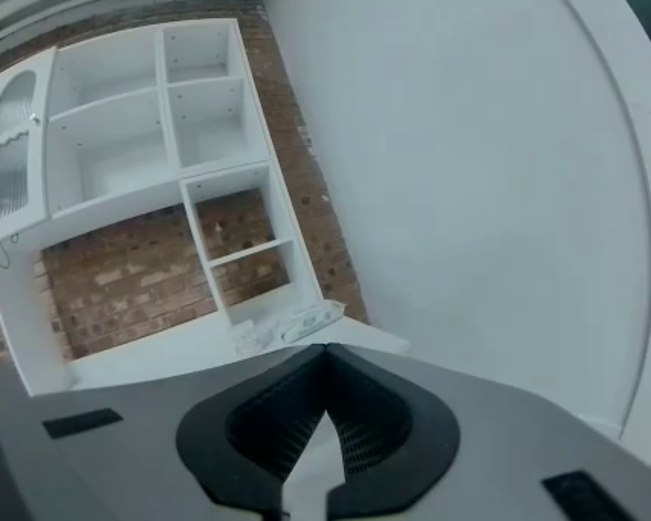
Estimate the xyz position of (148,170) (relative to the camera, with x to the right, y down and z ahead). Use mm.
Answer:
(-646, -306, 682)

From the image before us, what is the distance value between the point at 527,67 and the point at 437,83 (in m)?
0.21

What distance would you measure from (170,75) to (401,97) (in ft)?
3.12

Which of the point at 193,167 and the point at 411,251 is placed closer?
the point at 193,167

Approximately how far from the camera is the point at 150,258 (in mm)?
756

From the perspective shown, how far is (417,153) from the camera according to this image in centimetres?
55.1

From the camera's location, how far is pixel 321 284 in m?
1.03

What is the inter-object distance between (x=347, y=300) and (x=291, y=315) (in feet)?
1.69

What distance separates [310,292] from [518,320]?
1.915ft

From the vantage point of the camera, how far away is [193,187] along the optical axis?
597 millimetres

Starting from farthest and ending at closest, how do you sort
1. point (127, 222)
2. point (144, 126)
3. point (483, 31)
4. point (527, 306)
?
point (127, 222)
point (144, 126)
point (527, 306)
point (483, 31)

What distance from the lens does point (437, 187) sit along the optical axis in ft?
1.78

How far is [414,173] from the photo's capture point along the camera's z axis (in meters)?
0.59

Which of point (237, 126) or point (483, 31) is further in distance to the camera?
point (237, 126)

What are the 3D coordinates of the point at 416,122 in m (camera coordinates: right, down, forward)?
(0.240, -0.357, 0.513)

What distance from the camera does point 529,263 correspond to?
0.40 meters

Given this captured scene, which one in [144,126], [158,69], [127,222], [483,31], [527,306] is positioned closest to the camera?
[483,31]

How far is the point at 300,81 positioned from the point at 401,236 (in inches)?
33.79

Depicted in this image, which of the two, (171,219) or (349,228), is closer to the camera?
(171,219)

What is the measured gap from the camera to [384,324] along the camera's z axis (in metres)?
1.03

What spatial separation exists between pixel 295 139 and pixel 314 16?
55.2cm

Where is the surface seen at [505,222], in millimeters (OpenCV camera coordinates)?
(394, -73, 422)

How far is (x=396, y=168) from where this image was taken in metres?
0.64
